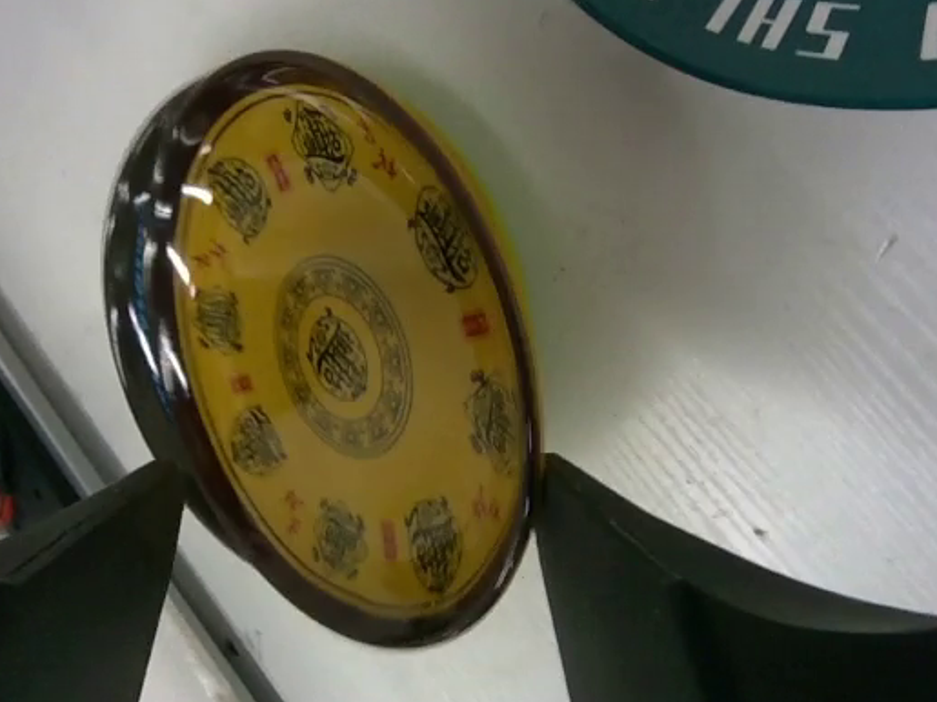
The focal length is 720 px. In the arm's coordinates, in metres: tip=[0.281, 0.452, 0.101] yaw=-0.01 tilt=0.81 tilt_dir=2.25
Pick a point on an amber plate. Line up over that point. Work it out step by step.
Amber plate: pixel (332, 346)
Going straight down, the gripper lands at: (354, 471)
Error right in the picture ≈ -0.003 m
Error up in the picture ≈ 0.027 m
Picture right, in the arm's axes = (cos(yaw), sin(yaw)) = (cos(-0.01), sin(-0.01)) = (1.000, -0.010)
Picture up, in the arm's axes = (-sin(yaw), cos(yaw)) = (0.010, 1.000)
Move = error right × picture right + error up × picture up = -0.003 × (1.000, -0.010) + 0.027 × (0.010, 1.000) = (-0.003, 0.027) m
New position = tip + move = (0.281, 0.452) + (-0.003, 0.027) = (0.278, 0.479) m
Distance to move = √((-0.003)² + 0.027²) = 0.027 m
Lined up to begin with (within 0.02 m)? 0.027 ≥ 0.02, so no
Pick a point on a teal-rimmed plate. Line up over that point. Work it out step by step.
Teal-rimmed plate: pixel (779, 8)
Going straight down, the gripper lands at: (354, 471)
Error right in the picture ≈ 0.062 m
Error up in the picture ≈ 0.089 m
Picture right, in the arm's axes = (cos(yaw), sin(yaw)) = (cos(-0.01), sin(-0.01)) = (1.000, -0.010)
Picture up, in the arm's axes = (-sin(yaw), cos(yaw)) = (0.010, 1.000)
Move = error right × picture right + error up × picture up = 0.062 × (1.000, -0.010) + 0.089 × (0.010, 1.000) = (0.063, 0.088) m
New position = tip + move = (0.281, 0.452) + (0.063, 0.088) = (0.344, 0.540) m
Distance to move = √(0.063² + 0.088²) = 0.108 m
Lined up to begin with (within 0.02 m)? 0.108 ≥ 0.02, so no
